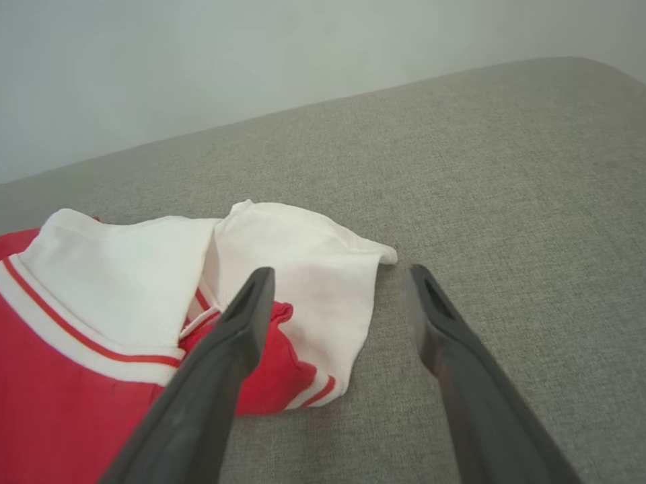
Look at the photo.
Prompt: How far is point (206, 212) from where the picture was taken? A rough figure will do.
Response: around 10 inches

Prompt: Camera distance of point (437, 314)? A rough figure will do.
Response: around 3 inches

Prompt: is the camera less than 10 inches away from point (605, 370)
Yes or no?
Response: yes

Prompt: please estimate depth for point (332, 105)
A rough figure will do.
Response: around 14 inches

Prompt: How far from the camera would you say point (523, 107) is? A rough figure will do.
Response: around 11 inches

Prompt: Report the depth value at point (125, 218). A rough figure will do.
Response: around 11 inches

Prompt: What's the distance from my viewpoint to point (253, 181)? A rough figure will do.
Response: around 11 inches

